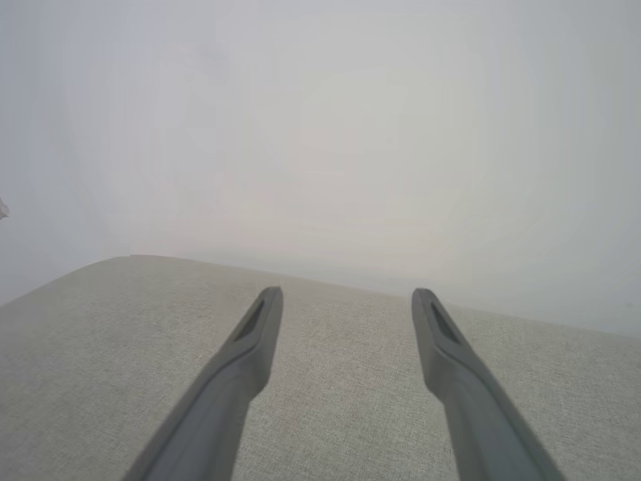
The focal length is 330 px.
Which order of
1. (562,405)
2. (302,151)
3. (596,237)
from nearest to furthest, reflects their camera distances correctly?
(562,405)
(596,237)
(302,151)

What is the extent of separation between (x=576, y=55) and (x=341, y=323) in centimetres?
40.6

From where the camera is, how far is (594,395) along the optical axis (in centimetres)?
24.6

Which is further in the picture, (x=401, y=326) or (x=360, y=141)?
(x=360, y=141)

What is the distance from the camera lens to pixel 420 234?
51.2cm

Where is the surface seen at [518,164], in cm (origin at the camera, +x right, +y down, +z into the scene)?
(26.2, -10.1, 41.8)

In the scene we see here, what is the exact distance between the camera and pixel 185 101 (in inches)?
23.20

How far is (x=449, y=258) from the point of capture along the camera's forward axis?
50.7 cm

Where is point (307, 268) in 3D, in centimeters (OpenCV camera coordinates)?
(-2.3, 5.4, 63.2)

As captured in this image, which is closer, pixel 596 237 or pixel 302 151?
pixel 596 237

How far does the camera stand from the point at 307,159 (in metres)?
0.54

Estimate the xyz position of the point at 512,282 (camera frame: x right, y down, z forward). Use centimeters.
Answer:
(29.0, 6.4, 48.1)

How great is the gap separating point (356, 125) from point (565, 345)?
0.38 m

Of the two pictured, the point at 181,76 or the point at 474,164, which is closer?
the point at 474,164

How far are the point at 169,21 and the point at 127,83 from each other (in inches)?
6.06

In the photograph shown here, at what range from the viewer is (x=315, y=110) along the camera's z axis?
501 millimetres

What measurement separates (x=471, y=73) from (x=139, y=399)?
500 mm

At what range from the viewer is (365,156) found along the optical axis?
49.9 centimetres

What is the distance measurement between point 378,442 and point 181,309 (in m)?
0.28

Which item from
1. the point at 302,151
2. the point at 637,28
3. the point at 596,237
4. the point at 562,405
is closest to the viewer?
the point at 562,405

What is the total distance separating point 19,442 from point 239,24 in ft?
1.80

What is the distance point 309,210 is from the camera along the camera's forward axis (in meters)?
0.58

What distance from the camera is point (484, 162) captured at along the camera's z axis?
1.424 ft
